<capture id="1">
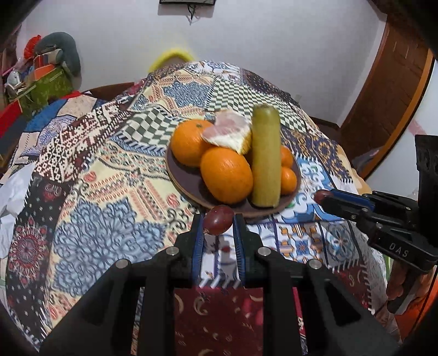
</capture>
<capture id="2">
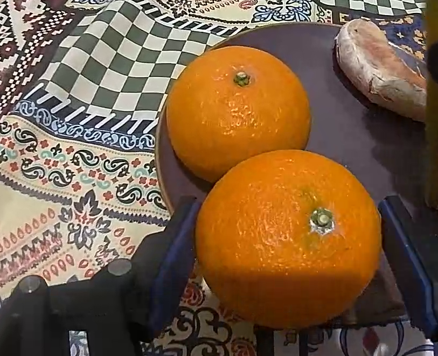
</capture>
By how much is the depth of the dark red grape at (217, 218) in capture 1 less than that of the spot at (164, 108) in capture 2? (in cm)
5.9 centimeters
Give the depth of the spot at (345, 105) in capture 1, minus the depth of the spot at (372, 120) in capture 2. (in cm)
146.2 centimeters
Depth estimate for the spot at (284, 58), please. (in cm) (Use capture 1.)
118.0 centimeters
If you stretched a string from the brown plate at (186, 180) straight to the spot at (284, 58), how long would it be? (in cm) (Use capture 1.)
159.9 centimeters
